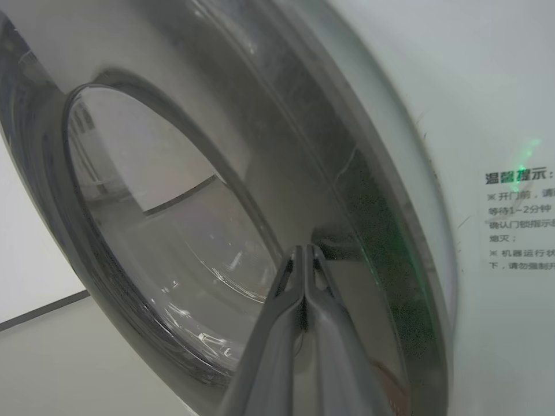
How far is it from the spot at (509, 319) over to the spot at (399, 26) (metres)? 0.174 m
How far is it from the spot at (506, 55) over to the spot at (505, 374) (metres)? 0.197 m
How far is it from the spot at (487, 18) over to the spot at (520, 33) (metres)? 0.013 m
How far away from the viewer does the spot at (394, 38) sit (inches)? 5.4 in
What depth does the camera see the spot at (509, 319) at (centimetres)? 15.3 cm
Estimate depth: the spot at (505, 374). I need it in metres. 0.170 m
